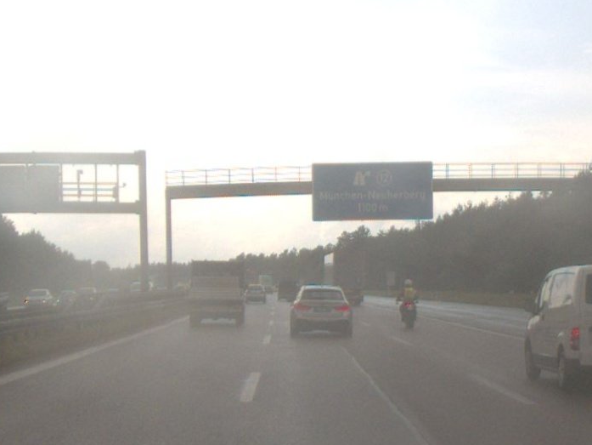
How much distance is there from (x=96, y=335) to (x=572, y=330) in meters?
21.7

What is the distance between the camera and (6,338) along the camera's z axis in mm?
29504

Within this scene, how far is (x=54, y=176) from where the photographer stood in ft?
241

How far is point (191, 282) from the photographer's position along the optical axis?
50676mm

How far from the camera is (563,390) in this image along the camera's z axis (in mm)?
18577

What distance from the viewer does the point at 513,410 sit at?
61.0ft

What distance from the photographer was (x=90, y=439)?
13335mm

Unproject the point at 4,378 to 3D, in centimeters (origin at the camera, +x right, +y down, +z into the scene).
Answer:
(-464, 236, 2184)

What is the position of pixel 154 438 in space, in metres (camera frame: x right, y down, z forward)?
(-1.37, 1.98, 13.16)

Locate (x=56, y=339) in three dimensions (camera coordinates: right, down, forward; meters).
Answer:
(-5.74, 2.67, 32.86)

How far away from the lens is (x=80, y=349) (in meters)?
31.5

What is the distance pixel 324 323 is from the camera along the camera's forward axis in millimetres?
38972

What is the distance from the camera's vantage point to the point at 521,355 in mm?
18720
